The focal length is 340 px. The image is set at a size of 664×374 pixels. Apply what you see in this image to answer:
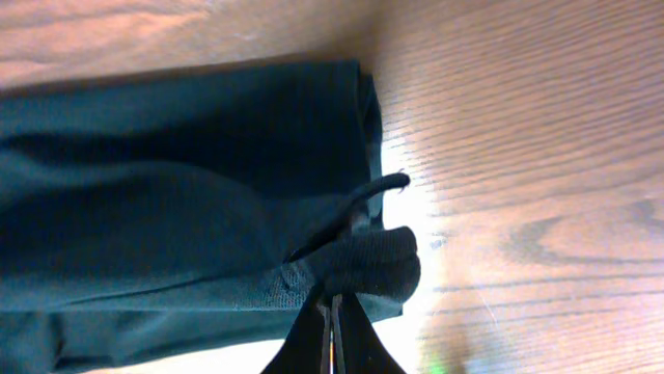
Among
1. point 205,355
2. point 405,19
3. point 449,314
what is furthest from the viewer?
point 205,355

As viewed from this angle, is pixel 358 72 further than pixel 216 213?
No

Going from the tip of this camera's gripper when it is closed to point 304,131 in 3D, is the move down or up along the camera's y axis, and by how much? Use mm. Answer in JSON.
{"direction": "up", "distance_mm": 69}

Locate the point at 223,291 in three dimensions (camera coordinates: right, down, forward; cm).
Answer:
(-7.0, 7.0, 22.3)

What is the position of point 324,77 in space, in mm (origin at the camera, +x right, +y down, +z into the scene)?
(-3, -64, 199)

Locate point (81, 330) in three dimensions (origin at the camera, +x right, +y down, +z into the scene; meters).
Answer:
(-0.213, 0.125, 0.287)

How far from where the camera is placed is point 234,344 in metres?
0.29

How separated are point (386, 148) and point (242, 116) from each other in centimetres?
9.4

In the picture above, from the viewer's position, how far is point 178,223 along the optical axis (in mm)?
222

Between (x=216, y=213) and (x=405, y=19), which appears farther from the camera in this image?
(x=216, y=213)

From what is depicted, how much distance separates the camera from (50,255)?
8.98 inches

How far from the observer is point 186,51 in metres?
0.20

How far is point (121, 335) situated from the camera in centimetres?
28.6

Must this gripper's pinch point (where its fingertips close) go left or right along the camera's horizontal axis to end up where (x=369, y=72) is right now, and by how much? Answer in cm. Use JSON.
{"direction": "right", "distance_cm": 2.4}

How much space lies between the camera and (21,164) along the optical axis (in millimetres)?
225

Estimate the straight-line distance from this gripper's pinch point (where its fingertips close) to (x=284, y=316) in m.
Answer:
0.20

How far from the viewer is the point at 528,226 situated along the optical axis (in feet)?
0.77

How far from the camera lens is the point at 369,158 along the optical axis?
0.710ft

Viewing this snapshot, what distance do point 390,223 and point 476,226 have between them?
0.199 ft

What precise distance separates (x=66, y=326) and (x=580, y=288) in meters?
0.42

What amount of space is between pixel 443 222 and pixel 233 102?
0.16 metres

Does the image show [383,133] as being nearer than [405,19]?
No

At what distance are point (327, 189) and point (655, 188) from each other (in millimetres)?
214

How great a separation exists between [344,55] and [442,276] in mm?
176

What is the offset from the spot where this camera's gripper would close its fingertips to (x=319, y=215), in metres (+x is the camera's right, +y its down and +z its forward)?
(-0.006, -0.015, 0.125)

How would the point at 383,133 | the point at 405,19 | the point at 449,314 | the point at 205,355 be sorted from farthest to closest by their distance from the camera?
the point at 205,355, the point at 449,314, the point at 383,133, the point at 405,19

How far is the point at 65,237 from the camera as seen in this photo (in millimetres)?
229
